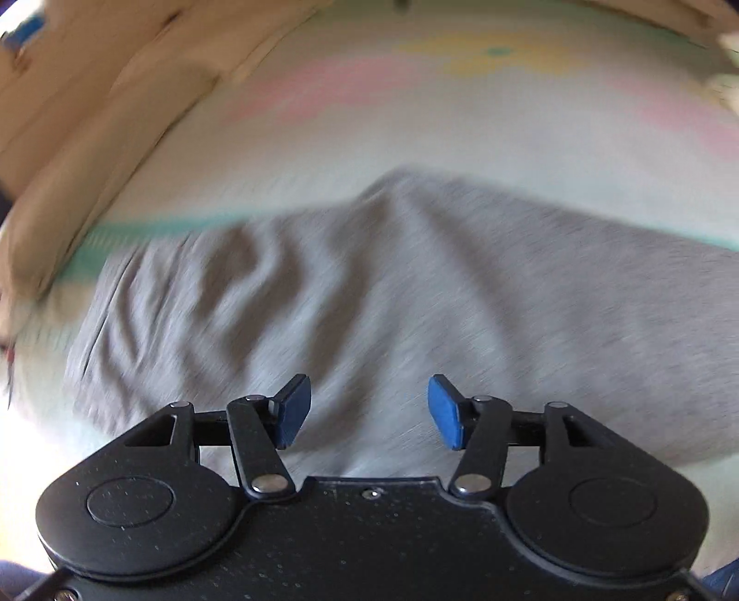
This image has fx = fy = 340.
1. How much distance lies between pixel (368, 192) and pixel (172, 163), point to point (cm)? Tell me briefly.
The distance from pixel (368, 192) to pixel (172, 163) is 33.0 cm.
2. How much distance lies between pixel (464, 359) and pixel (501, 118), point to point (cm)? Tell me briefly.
The distance from pixel (464, 359) to pixel (501, 118) is 31.1 cm.
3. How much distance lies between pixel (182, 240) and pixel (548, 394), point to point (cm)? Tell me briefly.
The distance from pixel (182, 240) to pixel (548, 394) is 34.0 cm.
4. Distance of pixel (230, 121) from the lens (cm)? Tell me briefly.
Pixel (230, 121) has a depth from the camera of 44.4 cm.
